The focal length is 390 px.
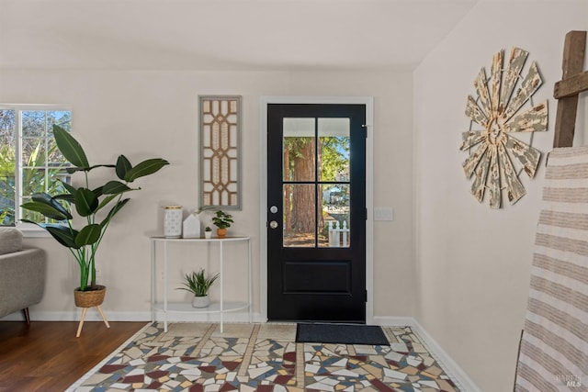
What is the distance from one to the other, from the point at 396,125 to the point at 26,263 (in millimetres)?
3491

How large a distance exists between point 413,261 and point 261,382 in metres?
1.80

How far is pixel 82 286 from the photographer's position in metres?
3.41

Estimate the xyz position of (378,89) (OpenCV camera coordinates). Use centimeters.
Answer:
(78, -99, 367)

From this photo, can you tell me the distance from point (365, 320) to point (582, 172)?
8.58 ft

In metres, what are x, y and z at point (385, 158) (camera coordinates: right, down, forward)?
(0.85, -0.35, 3.66)

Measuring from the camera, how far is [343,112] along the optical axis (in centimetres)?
365

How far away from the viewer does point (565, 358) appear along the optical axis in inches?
53.9

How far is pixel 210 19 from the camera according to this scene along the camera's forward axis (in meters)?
2.61

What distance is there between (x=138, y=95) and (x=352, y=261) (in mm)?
2518

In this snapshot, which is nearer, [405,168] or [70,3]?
[70,3]

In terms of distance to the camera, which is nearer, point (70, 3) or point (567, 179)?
point (567, 179)

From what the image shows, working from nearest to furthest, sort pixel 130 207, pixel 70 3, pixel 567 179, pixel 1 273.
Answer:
pixel 567 179, pixel 70 3, pixel 1 273, pixel 130 207

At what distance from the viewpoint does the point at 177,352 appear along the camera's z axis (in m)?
2.97

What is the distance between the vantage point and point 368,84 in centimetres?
367

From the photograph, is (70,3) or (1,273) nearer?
(70,3)

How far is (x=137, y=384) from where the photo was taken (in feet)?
8.14

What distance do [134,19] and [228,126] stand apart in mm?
1266

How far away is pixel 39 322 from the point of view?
11.9ft

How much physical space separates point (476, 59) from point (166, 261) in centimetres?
296

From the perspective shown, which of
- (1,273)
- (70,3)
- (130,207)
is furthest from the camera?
(130,207)

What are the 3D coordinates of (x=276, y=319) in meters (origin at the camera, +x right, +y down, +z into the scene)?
(-0.17, 1.15, 3.67)

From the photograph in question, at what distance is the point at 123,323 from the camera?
3.62m
